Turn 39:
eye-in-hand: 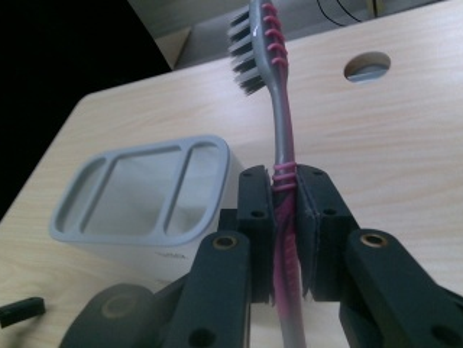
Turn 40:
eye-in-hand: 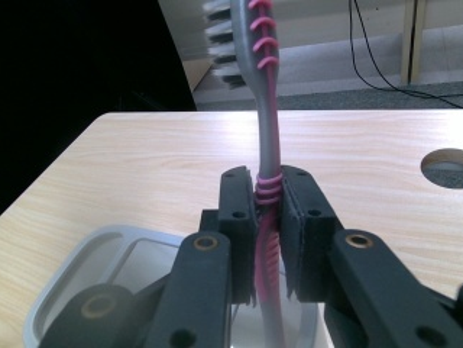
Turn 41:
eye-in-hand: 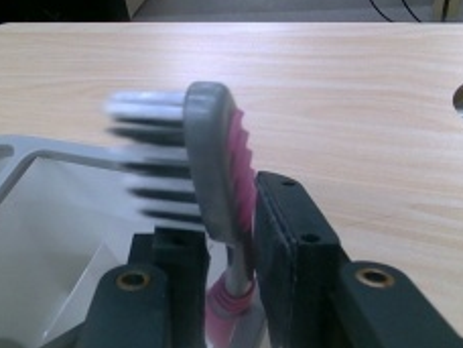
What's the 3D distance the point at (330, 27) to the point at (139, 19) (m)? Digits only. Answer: 1.722
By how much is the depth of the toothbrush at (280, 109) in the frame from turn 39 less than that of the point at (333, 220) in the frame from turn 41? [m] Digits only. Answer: 0.162
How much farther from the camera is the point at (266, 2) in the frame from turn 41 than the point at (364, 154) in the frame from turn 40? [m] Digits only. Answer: 1.381
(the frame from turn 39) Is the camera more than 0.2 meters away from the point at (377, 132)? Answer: Yep
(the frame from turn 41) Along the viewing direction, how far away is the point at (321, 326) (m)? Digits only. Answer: 0.077
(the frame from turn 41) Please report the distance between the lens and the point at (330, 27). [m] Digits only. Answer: 0.382
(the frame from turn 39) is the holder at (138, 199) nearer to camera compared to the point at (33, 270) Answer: Yep
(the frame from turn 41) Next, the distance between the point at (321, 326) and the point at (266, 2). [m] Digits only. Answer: 1.766
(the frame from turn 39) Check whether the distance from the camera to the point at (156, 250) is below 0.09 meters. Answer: Nope
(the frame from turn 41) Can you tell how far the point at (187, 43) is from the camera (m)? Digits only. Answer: 0.415
